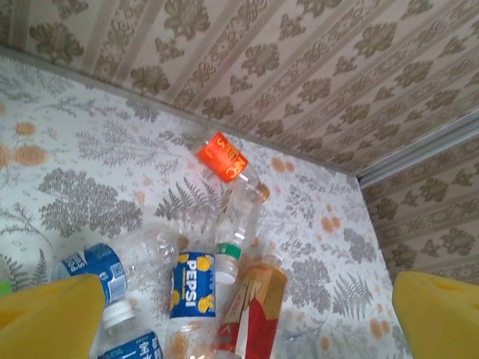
Give the distance from the end effector fingertips to the blue Pepsi-labelled bottle seen at (193,284). A rough figure will do. 282 millimetres
What's the approach-axis offset to the orange-labelled bottle seen at (225,158) from the fingertips? A rough figure will do. 382 millimetres
Does reaching the orange-labelled bottle seen at (225,158) mean moving the hand left or right? left
